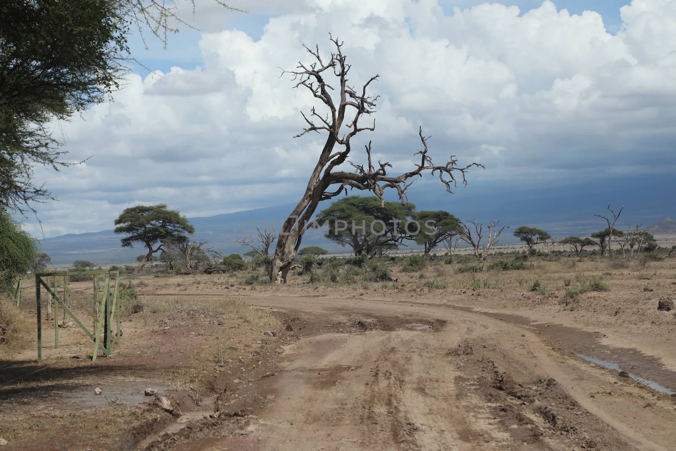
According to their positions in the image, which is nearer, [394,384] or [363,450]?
[363,450]

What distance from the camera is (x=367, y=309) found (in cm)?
1875

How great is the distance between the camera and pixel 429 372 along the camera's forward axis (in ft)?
32.1

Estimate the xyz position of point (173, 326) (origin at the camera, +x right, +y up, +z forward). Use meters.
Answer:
(-4.01, -2.47, 14.27)

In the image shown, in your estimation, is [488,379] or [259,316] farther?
[259,316]

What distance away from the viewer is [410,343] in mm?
12516

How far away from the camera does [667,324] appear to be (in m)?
12.9

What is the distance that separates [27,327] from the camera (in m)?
13.9

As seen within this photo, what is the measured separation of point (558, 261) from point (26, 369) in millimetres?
37882

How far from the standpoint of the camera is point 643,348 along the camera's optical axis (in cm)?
1138

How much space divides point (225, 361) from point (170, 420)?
322cm

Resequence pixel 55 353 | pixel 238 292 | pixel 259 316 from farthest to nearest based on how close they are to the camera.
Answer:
pixel 238 292, pixel 259 316, pixel 55 353

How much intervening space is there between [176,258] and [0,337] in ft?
128

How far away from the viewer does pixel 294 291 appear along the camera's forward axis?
2625cm

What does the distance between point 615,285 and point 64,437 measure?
19.9 metres

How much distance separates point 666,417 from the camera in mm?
7035

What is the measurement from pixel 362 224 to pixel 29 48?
4624 cm

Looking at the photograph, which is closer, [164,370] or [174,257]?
[164,370]

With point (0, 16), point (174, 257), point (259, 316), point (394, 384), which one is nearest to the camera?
point (0, 16)

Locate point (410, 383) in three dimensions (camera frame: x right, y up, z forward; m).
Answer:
(1.10, -2.42, 8.96)

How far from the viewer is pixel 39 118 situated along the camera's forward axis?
10422 mm

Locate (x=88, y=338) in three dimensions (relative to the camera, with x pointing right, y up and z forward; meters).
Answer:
(-5.64, -2.56, 13.26)

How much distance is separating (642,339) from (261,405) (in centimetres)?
845
